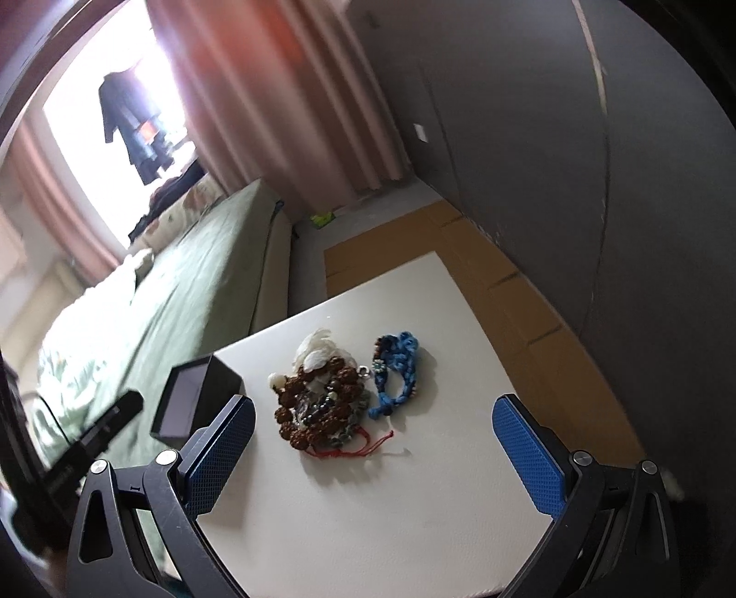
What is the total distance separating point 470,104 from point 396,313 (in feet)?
2.367

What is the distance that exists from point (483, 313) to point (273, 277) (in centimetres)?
76.5

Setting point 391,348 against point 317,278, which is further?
point 317,278

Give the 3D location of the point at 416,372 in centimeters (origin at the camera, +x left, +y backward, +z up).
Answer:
(-4.3, -27.5, -5.6)

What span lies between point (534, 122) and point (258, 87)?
1.396 meters

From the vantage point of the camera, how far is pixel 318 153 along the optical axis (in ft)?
4.533

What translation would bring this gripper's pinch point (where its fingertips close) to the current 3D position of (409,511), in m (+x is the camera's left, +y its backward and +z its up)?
(-0.028, -0.059, -0.121)

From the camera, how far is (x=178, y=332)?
0.568 m

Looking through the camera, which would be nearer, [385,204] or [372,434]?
[372,434]

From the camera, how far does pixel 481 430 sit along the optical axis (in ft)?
0.692

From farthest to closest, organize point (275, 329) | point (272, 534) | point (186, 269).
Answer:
point (186, 269)
point (275, 329)
point (272, 534)

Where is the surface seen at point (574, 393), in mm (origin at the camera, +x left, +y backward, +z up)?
(-510, -565, -196)

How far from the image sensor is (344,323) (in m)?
0.364

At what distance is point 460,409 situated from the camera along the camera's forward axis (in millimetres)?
232

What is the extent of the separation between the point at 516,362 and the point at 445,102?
34.21 inches

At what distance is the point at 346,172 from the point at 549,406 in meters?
1.557

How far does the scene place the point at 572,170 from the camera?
407mm

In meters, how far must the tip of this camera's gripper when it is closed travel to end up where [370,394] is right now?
0.153

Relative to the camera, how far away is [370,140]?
1427 millimetres

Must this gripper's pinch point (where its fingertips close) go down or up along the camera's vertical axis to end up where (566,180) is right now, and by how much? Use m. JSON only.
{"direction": "up", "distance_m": 0.324}

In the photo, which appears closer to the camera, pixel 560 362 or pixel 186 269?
pixel 560 362

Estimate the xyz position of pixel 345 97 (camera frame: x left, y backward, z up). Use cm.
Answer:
(15.1, -121.4, 120.3)

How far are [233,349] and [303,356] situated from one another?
0.200 meters

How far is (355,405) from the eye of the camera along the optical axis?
263 mm

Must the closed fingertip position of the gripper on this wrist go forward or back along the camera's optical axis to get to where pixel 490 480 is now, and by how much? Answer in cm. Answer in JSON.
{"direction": "forward", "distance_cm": 5.1}

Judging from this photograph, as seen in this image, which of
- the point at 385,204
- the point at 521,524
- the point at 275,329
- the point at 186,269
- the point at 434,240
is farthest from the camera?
the point at 385,204

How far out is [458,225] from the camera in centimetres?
117.7
